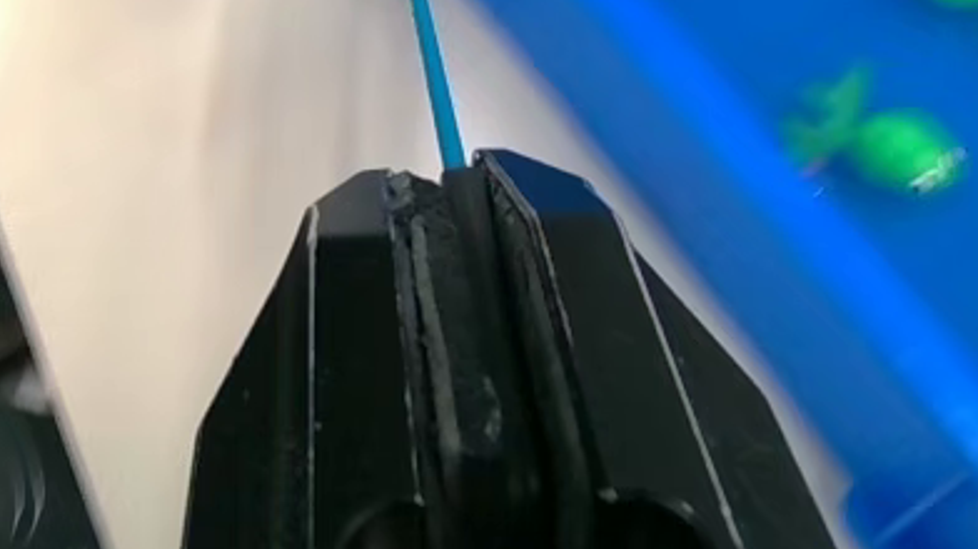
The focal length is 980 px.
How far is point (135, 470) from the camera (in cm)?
24.3
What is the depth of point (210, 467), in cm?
6.2
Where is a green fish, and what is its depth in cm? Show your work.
Position in the image: (899, 148)
Endpoints: (807, 97), (933, 191)
Size in pixels = √((933 - 807)² + (191 - 97)²) = 157 px
Physical size ≈ 3.7 cm
Distance = focal length × physical size / size in pixels = 980 × 3.7 / 157 = 23.1 cm
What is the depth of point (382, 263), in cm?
7.1
